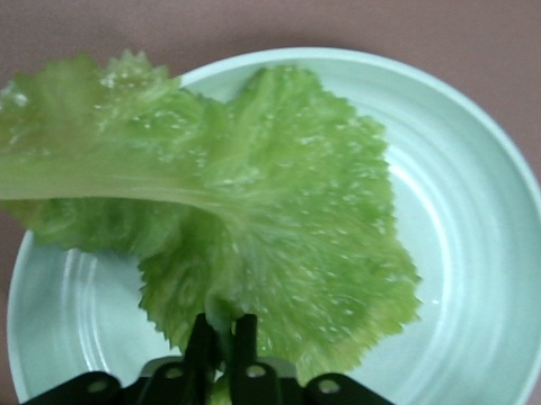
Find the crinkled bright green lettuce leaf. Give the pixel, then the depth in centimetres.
x=260, y=209, 15 centimeters
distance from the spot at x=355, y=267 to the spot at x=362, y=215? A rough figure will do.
They're about 2 centimeters apart.
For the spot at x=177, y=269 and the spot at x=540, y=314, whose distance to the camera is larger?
The spot at x=540, y=314 is deeper.
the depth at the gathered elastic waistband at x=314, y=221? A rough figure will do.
I can't answer that: there isn't a gathered elastic waistband in the photo.
